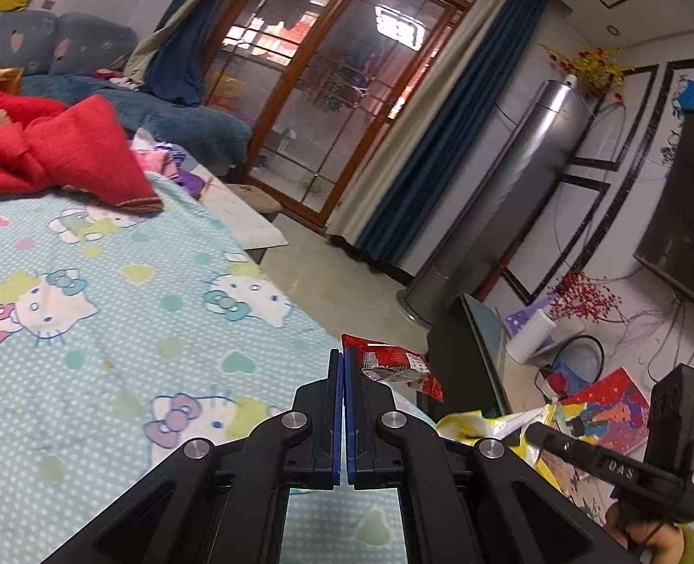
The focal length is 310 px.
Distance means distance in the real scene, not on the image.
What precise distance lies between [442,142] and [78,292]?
6.321 ft

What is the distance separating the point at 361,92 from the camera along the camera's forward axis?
2005mm

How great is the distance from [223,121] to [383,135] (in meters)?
1.039

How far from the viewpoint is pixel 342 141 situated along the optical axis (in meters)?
2.147

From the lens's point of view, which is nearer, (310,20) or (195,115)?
(195,115)

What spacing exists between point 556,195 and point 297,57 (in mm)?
2040

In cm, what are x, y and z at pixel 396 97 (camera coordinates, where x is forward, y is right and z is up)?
(192.2, 36.3, 132.2)

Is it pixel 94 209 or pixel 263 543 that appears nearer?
pixel 263 543

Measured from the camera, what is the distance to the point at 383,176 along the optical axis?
188.6 centimetres

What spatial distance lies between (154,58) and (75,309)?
235.5 centimetres

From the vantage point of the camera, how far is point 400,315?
183.3 cm

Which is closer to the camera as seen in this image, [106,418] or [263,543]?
[263,543]

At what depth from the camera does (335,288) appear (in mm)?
1691

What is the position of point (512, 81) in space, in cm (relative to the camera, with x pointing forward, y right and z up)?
(157.9, 114.9, 138.8)

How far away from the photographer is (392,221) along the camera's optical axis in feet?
6.399

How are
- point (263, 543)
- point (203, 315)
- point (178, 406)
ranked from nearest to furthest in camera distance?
point (263, 543), point (178, 406), point (203, 315)

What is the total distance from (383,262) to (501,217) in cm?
89.8

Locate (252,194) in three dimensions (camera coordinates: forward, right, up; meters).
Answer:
(1.532, -0.498, 0.463)

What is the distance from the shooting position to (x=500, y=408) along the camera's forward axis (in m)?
0.704

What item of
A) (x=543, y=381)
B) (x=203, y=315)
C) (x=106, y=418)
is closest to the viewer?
(x=106, y=418)

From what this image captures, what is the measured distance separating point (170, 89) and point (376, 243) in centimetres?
185.4

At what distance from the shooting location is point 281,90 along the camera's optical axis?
77.50 inches

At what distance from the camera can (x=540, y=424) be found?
197 millimetres
